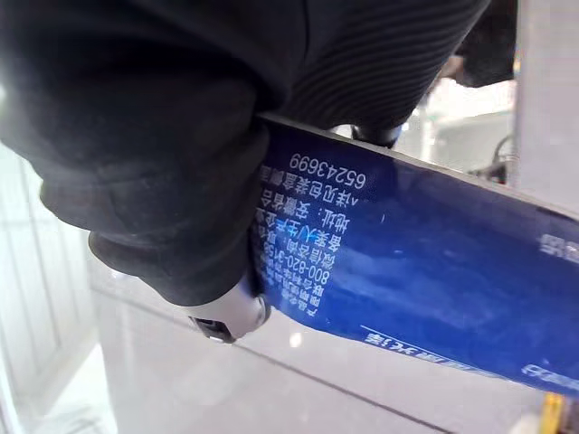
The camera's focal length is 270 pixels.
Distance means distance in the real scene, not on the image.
the point at column 534, row 23 to the point at column 232, row 180 dist	46 cm
point-to-point distance the point at column 278, row 121–the point at column 458, row 189	6 cm
the point at column 534, row 23 depth estimate	31 cm
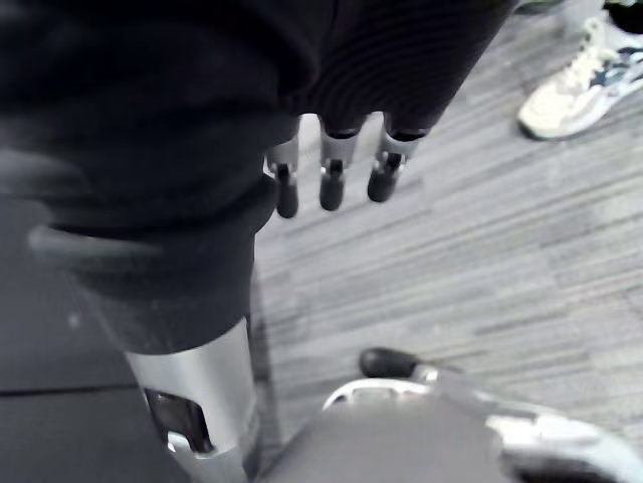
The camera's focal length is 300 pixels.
the point at column 528, row 192 to the point at column 620, row 403 dist	34 cm
point-to-point distance the point at column 33, row 378–the point at column 501, row 314	62 cm
the point at column 528, row 192 depth estimate	51 cm
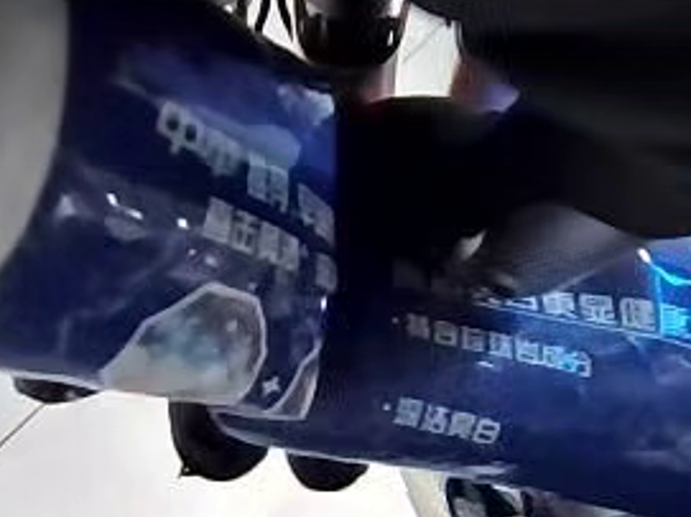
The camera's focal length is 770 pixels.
the point at column 90, row 365 to the point at column 472, row 337 dist	5 cm
point-to-point distance the point at column 337, row 85–the point at column 80, row 6	4 cm
the point at column 472, row 337 depth estimate	10 cm
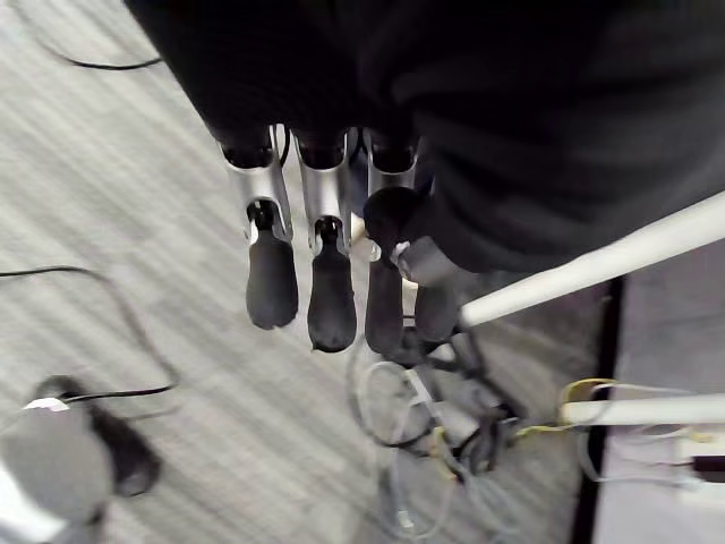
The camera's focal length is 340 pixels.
the point at column 238, row 127 to the point at column 415, row 103 dist	4 cm
point-to-point distance the point at column 238, row 381–the point at column 110, row 68	68 cm
the point at column 546, row 330 depth estimate	101 cm
